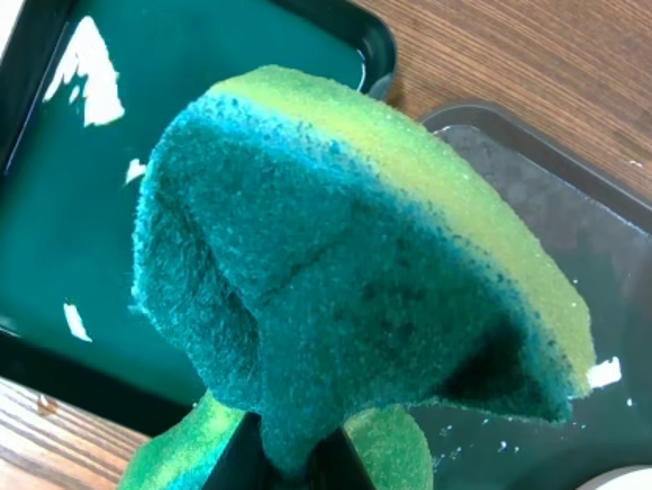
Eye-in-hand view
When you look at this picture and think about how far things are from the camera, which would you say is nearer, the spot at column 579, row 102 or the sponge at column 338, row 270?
The sponge at column 338, row 270, by the look of it.
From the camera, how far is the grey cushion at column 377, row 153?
There isn't a grey cushion in this view.
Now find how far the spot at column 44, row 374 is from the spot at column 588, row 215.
Roughly 36.2 centimetres in a straight line.
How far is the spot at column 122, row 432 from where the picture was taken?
About 32.9 centimetres from the camera.
